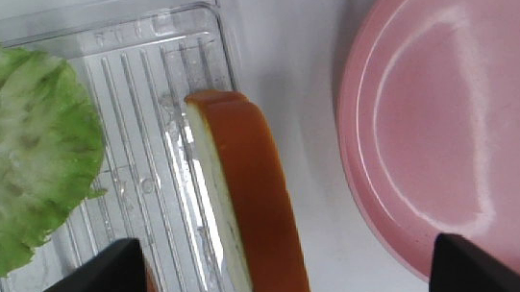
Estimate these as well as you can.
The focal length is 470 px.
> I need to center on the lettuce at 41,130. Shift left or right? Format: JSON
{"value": "left"}
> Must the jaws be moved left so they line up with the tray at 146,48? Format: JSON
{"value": true}
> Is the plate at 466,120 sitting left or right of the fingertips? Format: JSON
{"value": "right"}
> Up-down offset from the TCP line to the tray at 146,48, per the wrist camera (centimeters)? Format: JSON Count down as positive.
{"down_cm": -2.8}
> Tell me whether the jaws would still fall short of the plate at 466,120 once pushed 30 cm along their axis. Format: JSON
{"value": false}
